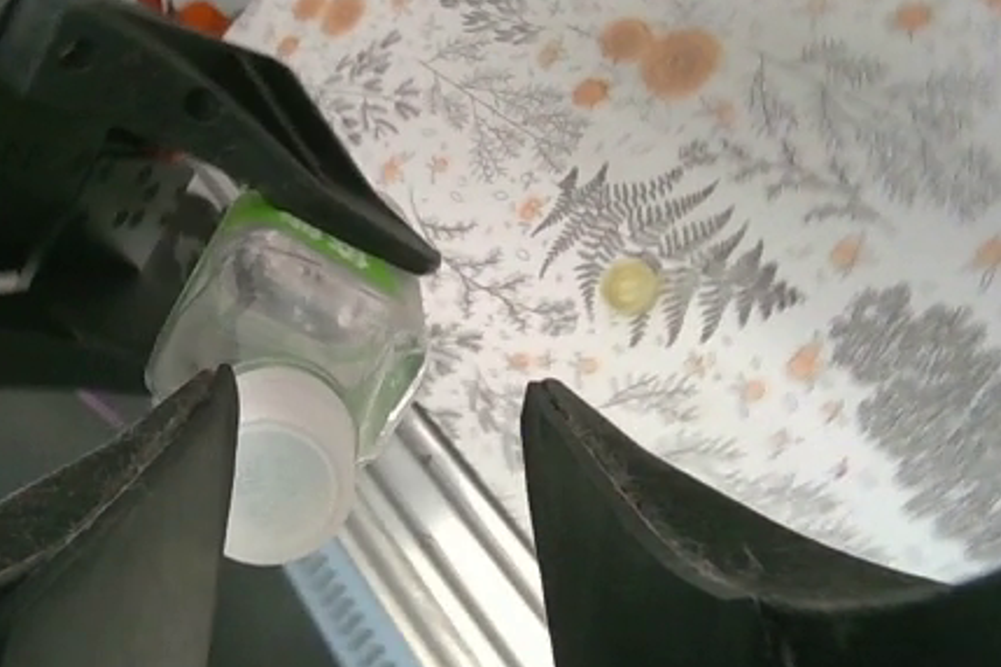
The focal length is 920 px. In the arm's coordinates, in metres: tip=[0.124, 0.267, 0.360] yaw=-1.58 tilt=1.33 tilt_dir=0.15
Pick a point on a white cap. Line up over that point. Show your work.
White cap: at (299, 439)
Spot straight below the gripper: (798, 578)
Offset right in the picture ≈ -0.020 m
Offset up in the picture ≈ -0.004 m
Picture right, in the arm's axes = (cos(yaw), sin(yaw)) = (cos(-1.58), sin(-1.58)) = (-0.009, -1.000)
Picture up, in the arm's axes = (-sin(yaw), cos(yaw)) = (1.000, -0.009)
Move = offset right × picture right + offset up × picture up = -0.020 × (-0.009, -1.000) + (-0.004) × (1.000, -0.009) = (-0.004, 0.020) m
Target = tip + move = (0.124, 0.267) + (-0.004, 0.020) = (0.120, 0.287) m
Length of the move = √((-0.004)² + 0.020²) = 0.02040 m
Already lined up (within 0.02 m)? 0.02040 ≥ 0.02, so no
